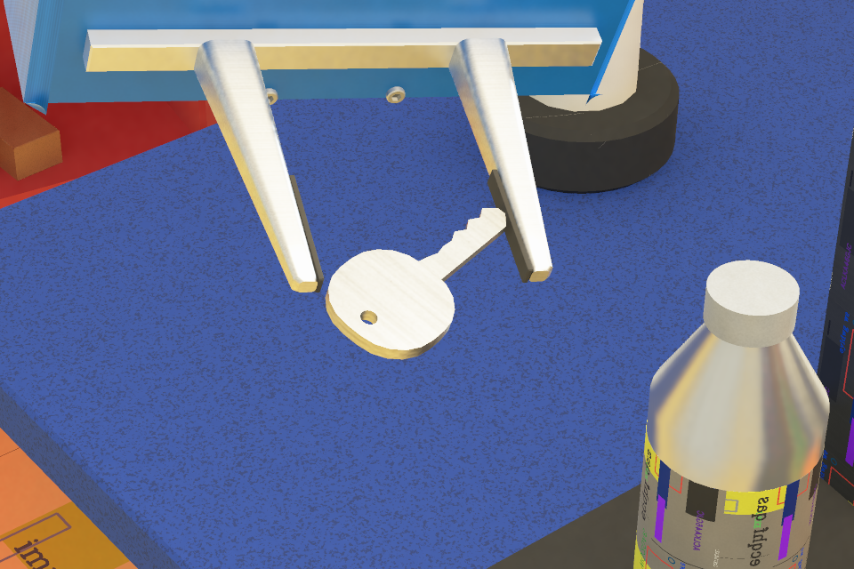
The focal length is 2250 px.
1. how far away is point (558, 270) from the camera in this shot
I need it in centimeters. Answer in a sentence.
The picture puts point (558, 270) at a depth of 99.2 cm.
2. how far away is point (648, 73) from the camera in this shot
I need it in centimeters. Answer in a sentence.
The picture puts point (648, 73) at a depth of 106.0 cm.
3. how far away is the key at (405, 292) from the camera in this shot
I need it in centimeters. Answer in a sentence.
The picture puts the key at (405, 292) at a depth of 50.6 cm.
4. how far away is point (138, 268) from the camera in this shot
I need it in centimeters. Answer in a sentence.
The picture puts point (138, 268) at a depth of 99.0 cm.
